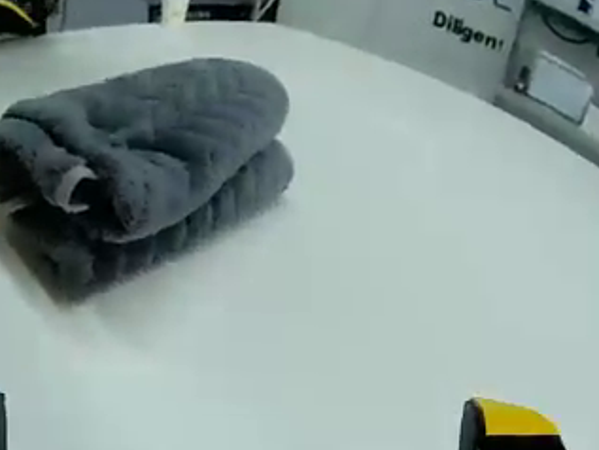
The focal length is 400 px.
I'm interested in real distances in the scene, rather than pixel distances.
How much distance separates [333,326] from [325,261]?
0.054m

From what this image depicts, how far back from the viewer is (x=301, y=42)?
38.10 inches

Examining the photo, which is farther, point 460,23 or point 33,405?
point 460,23

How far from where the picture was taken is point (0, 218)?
0.205 m

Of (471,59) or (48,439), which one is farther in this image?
(471,59)

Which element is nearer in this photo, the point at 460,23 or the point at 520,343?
the point at 520,343

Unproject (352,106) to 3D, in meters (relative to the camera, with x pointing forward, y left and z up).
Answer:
(0.557, -0.080, 0.167)

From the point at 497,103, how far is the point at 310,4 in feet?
4.799

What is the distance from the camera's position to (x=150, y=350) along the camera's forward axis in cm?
16.8

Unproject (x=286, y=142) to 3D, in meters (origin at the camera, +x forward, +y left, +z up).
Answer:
(0.392, 0.012, 0.081)

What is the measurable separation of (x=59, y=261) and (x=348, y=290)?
0.532ft

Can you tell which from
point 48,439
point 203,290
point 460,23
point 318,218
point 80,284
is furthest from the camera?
point 460,23

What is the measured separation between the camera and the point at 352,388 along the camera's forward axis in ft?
0.593

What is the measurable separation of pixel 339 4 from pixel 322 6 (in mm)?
128

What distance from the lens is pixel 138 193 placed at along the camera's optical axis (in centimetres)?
16.5

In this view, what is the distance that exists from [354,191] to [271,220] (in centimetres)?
9.6

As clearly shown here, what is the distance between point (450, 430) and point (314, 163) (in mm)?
260

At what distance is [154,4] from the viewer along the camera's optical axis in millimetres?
1989

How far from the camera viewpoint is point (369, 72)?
0.826 meters

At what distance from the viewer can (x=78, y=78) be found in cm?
44.4

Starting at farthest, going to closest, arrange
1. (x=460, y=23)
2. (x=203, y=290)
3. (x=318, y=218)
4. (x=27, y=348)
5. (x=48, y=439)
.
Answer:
(x=460, y=23)
(x=318, y=218)
(x=203, y=290)
(x=27, y=348)
(x=48, y=439)

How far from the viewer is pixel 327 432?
15.9cm

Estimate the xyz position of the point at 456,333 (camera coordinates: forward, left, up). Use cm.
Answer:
(22.9, -9.9, -6.6)
